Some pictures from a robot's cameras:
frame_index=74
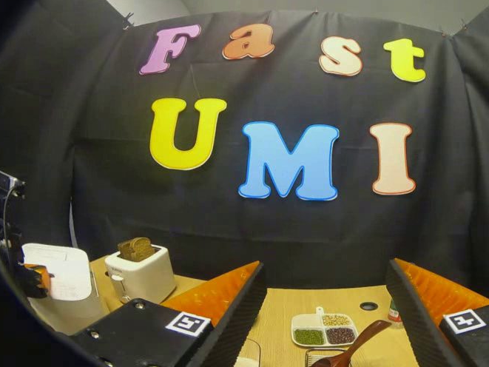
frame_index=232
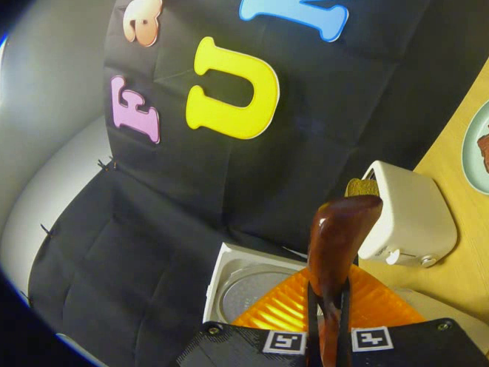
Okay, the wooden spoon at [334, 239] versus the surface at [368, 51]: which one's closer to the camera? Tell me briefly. The wooden spoon at [334, 239] is closer to the camera.
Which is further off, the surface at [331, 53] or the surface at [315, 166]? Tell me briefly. I think the surface at [315, 166].
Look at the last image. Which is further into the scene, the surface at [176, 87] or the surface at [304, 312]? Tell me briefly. My answer is the surface at [176, 87].
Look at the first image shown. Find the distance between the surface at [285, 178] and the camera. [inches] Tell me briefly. I'd estimate 32.4 inches.
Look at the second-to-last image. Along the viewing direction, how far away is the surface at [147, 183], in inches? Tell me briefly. About 37.6 inches.
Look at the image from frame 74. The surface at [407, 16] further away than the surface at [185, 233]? Yep.
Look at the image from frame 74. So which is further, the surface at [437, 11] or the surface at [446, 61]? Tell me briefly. The surface at [437, 11].
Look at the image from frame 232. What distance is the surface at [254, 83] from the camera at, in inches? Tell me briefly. Roughly 24.5 inches from the viewpoint.
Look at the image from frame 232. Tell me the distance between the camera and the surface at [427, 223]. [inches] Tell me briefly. Looks like 11.9 inches.
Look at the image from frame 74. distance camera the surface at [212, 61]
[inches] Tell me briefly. It's roughly 36.2 inches from the lens.
